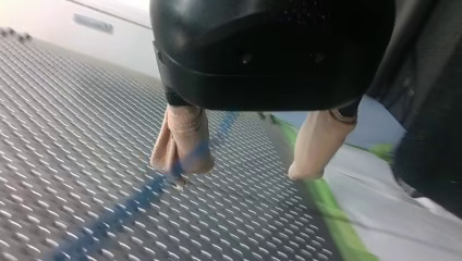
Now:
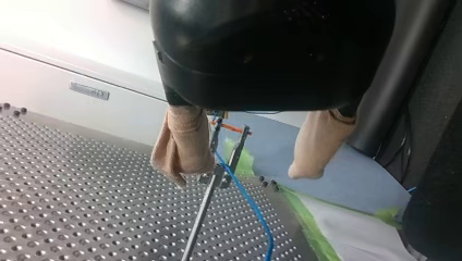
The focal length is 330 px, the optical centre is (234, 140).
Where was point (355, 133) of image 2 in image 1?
hidden
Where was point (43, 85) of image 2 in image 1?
[46, 16]
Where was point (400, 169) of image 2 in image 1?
[402, 109]
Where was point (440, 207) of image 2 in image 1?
[432, 142]
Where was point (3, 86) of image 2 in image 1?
[8, 17]
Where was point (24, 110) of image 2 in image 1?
[28, 36]
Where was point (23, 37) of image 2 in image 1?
out of view
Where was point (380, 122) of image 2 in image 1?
[387, 62]
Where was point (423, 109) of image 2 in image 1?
[431, 48]
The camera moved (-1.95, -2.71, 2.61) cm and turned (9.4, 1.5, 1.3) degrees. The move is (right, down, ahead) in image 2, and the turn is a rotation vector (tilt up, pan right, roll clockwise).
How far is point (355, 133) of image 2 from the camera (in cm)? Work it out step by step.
Match in image 1: hidden, so can't triangulate
Estimated depth ≈ 125.2 cm
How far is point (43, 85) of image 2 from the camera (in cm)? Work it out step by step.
Match in image 1: (46, 16)
Lens distortion: small
Corrected for the turn = (46, 16) rotated by (-9.4, -1.5, -1.3) degrees = (41, 77)
Disparity in y = 77 - 85 = -8 px, too small to triangulate
Estimated depth ≈ 103.2 cm
